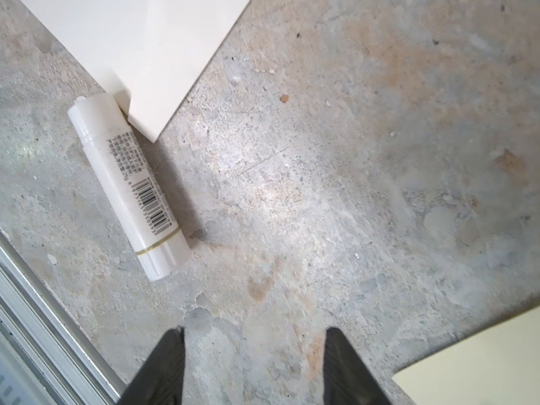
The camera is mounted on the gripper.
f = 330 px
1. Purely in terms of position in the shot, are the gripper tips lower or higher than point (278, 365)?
higher
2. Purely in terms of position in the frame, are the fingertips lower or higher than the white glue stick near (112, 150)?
lower
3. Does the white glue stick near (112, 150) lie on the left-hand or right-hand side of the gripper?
left
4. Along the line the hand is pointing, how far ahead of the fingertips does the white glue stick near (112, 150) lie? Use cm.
~8.4 cm
